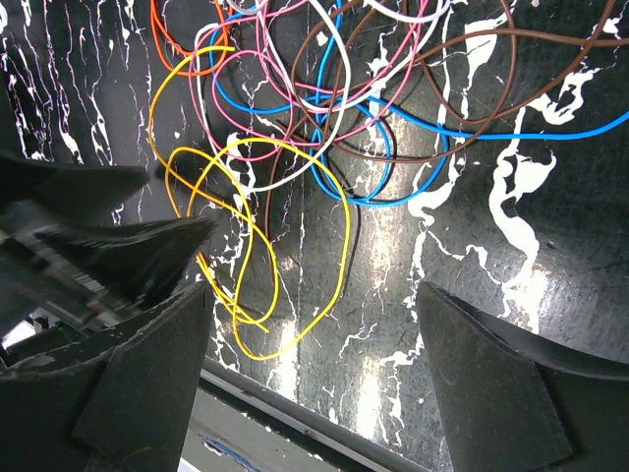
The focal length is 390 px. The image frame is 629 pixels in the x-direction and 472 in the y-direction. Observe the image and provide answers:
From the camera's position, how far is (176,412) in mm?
110

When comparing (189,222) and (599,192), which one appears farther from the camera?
(189,222)

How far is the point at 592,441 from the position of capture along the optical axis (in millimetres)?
58

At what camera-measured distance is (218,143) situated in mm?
263

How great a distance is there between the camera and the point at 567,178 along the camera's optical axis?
0.16 meters

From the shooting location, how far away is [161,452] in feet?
0.33

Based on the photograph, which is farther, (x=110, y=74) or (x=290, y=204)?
(x=110, y=74)

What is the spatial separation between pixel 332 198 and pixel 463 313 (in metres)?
0.13

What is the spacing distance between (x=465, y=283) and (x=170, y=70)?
23.8 cm

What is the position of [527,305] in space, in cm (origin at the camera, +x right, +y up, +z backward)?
(10.2, -3.2, -18.7)

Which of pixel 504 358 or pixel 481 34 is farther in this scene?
pixel 481 34

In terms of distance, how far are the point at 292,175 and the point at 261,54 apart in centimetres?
7.1

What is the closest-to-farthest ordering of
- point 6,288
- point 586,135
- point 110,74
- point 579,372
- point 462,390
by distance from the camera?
1. point 579,372
2. point 462,390
3. point 586,135
4. point 6,288
5. point 110,74

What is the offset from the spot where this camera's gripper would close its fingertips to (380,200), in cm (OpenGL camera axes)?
(3.6, 4.1, -6.3)

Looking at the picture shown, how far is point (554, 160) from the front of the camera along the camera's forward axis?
0.535ft

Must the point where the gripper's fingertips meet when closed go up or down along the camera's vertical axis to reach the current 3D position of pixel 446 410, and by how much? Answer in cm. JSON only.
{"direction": "down", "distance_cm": 3.2}

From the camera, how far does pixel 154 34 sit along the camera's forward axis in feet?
0.86

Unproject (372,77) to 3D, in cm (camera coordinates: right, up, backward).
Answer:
(2.7, 8.2, -19.3)

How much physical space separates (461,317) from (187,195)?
24.5cm

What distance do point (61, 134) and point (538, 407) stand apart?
0.44 m

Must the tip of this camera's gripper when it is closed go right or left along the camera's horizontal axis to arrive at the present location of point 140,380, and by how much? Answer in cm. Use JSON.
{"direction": "left", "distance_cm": 3.9}

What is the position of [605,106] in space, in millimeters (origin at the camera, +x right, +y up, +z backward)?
(112, 52, -149)

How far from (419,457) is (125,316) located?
20.6 centimetres

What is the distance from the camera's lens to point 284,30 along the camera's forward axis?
0.21 meters

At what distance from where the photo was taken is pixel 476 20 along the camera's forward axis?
163 mm

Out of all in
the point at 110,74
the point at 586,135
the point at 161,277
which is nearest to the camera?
the point at 586,135

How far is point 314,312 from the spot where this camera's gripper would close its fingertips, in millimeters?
118
